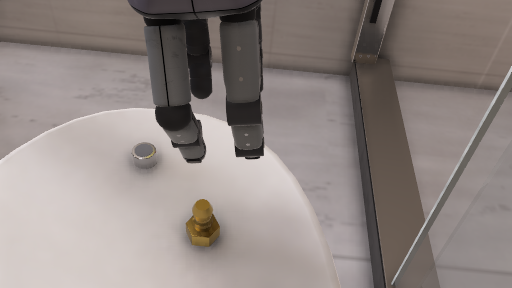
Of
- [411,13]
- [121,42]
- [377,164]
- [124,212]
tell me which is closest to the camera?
[124,212]

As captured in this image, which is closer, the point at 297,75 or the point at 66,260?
the point at 66,260

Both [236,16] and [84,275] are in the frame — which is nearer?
[236,16]

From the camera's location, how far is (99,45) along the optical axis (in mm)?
1353

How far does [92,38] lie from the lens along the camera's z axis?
133.8cm

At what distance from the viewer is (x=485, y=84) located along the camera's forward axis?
4.461 ft

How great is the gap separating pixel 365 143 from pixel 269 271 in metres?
0.73

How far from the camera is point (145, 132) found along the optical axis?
19.99 inches

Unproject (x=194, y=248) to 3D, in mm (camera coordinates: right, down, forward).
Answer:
(-53, 90, 413)

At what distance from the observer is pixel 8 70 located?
127.8 centimetres

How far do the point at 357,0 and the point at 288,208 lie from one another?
2.926ft

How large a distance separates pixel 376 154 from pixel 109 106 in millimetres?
665

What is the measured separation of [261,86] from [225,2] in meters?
0.13

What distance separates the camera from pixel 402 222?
93.2 centimetres

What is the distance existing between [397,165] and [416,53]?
16.35 inches

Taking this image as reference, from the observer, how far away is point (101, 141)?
19.45 inches

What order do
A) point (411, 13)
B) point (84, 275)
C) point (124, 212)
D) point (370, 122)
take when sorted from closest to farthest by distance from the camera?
point (84, 275) < point (124, 212) < point (370, 122) < point (411, 13)

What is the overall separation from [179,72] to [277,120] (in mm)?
985

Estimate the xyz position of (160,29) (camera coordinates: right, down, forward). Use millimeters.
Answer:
(-45, -54, 227)

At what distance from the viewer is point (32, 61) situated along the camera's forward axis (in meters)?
1.31

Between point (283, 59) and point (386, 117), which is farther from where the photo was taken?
point (283, 59)

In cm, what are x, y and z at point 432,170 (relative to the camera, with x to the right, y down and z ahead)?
(41.8, 6.3, 113.2)

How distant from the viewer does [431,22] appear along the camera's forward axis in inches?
48.55
